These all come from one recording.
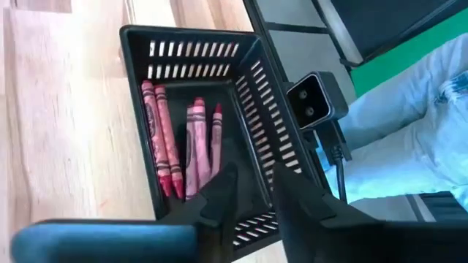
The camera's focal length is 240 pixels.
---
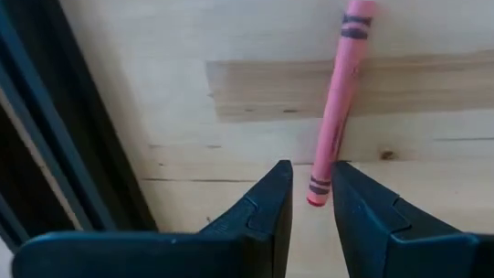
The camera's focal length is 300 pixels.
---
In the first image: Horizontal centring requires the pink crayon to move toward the right.
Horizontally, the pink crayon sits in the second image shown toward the right.
